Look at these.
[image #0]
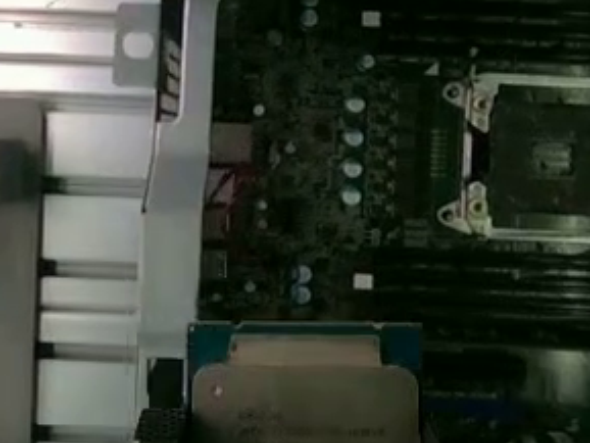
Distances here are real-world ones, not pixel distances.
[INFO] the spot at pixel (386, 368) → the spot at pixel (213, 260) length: 20.6 cm
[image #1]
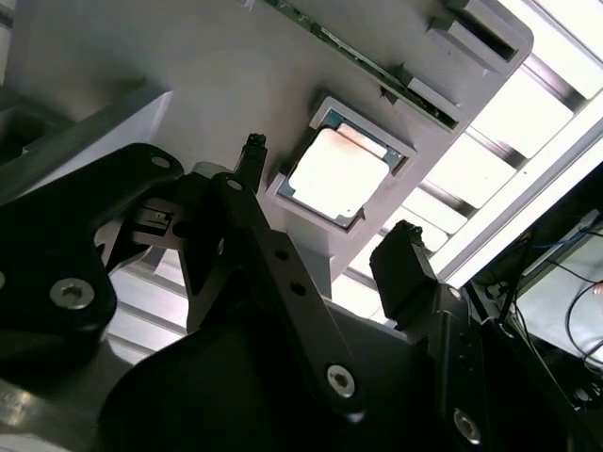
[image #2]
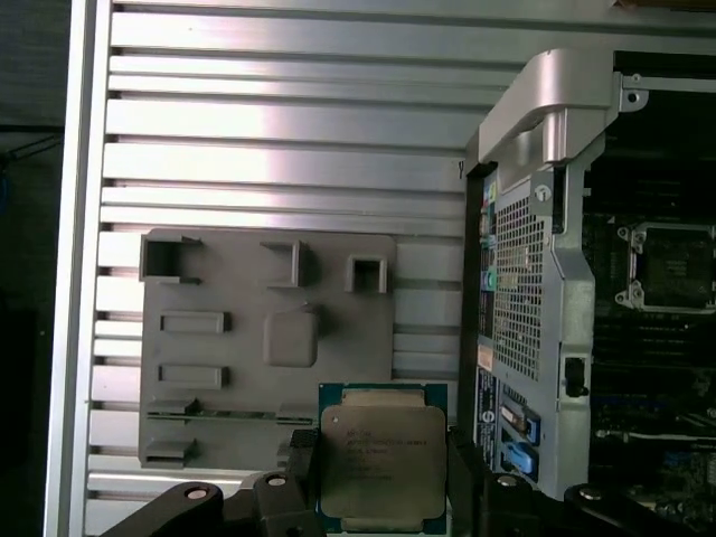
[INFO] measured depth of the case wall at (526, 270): 27.4 cm
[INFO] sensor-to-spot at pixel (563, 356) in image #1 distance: 148.9 cm
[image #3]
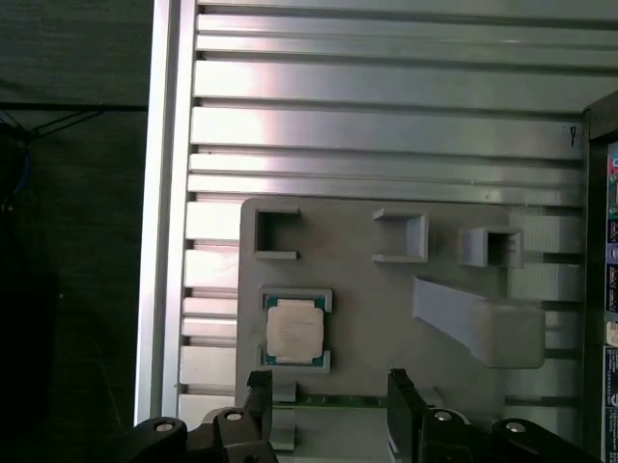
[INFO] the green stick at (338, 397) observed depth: 30.0 cm
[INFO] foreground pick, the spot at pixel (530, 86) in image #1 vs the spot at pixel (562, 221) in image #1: the spot at pixel (530, 86) in image #1
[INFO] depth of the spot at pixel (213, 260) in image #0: 35.6 cm
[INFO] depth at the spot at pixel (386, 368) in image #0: 15.7 cm
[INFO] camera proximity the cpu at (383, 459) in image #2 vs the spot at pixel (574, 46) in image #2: the cpu at (383, 459) in image #2
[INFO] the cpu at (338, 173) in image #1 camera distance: 19.6 cm
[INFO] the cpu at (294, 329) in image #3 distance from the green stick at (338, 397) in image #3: 6.6 cm
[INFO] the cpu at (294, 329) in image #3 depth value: 29.2 cm
